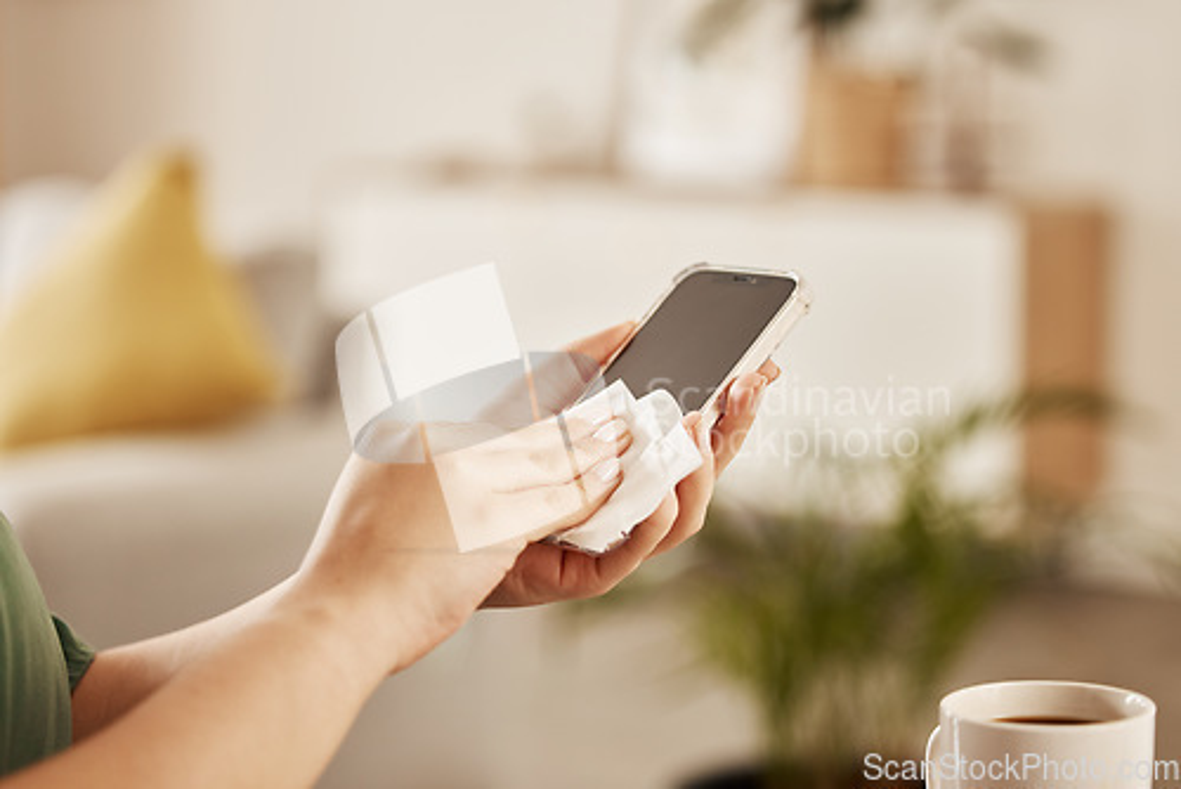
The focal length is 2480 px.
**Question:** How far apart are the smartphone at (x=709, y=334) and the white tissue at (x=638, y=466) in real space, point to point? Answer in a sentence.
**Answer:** The distance from the smartphone at (x=709, y=334) to the white tissue at (x=638, y=466) is 0.4 ft.

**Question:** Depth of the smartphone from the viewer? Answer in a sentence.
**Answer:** The z-distance from the camera to the smartphone is 4.3 ft.

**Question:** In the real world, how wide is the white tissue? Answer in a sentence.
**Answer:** The white tissue is roughly 0.3 ft across.

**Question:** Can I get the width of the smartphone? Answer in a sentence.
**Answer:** A gripper closing on the smartphone needs an opening of about 0.2 ft.

